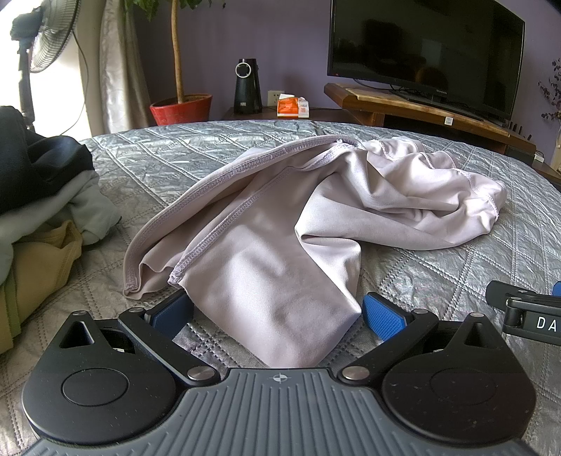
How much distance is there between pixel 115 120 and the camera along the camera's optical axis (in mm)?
682

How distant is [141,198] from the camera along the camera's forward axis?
0.225 metres

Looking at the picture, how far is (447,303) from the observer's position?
0.126 metres

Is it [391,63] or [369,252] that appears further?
[391,63]

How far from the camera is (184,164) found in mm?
283

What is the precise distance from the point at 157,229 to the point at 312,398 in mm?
132

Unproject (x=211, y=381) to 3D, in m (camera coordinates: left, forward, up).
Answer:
(0.021, 0.055, -0.047)

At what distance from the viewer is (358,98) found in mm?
687

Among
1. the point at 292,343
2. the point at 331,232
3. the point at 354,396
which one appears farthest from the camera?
the point at 331,232

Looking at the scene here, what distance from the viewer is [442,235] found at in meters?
0.168

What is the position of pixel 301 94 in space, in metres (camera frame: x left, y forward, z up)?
(-0.120, 0.980, 0.710)

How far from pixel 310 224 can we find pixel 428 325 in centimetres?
10.3

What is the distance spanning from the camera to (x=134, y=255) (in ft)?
0.423

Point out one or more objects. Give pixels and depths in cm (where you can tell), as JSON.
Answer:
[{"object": "orange box", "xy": [292, 106], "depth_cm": 71.2}, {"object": "quilted grey bedspread", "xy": [455, 266]}, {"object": "pale lilac garment", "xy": [280, 224]}, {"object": "red plant pot", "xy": [181, 109], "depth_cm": 57.4}]

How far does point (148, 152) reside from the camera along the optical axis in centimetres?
32.1

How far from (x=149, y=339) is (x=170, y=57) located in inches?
51.33

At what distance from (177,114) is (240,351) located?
0.715m

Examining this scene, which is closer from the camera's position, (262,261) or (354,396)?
(354,396)
